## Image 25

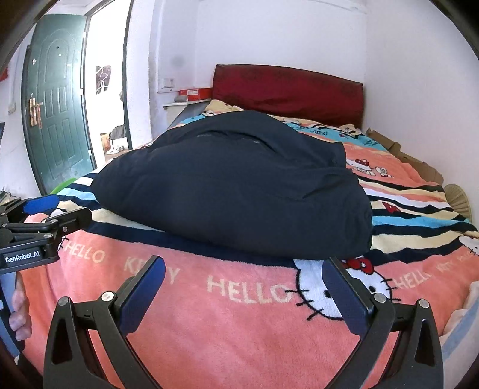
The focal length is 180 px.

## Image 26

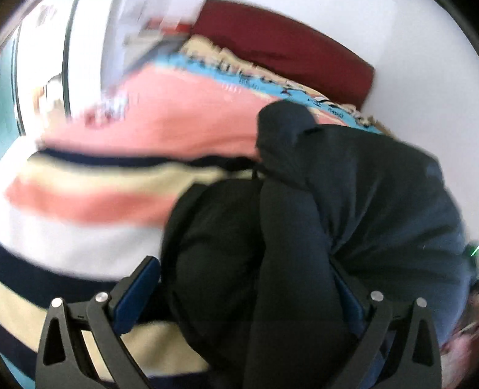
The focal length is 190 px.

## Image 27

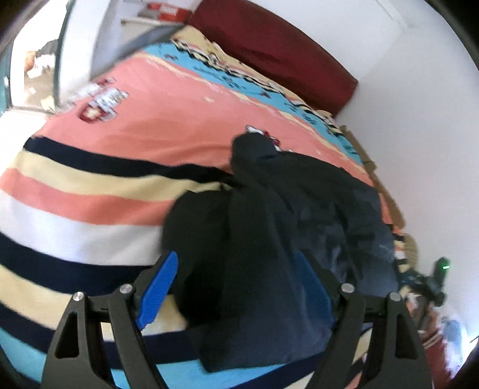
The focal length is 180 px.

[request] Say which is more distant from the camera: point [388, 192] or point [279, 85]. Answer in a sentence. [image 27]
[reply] Seen from the camera, of point [388, 192] and point [279, 85] the further one is point [279, 85].
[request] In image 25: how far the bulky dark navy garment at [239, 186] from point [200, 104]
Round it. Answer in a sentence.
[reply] From the bulky dark navy garment at [239, 186] to point [200, 104] it is 63 inches.
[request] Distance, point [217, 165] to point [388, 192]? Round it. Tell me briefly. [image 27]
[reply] Point [217, 165] and point [388, 192] sit about 46 inches from each other.
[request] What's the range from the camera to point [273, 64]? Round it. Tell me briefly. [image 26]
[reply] The depth at point [273, 64] is 42 inches.
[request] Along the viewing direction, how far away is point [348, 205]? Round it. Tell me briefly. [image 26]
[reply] Point [348, 205] is at a depth of 5 inches.
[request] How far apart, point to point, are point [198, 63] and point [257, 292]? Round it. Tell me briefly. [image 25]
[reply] Point [198, 63] and point [257, 292] sit about 81 inches from each other.
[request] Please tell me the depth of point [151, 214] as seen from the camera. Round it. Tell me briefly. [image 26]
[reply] Point [151, 214] lies at roughly 6 inches from the camera.
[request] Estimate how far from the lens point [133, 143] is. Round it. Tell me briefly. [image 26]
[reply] The distance from the camera to point [133, 143] is 9 inches.
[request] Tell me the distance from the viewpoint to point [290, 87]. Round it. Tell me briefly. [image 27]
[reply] The depth at point [290, 87] is 47 inches.
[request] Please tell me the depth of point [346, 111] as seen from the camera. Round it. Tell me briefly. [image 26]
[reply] The z-distance from the camera to point [346, 111] is 41 inches.
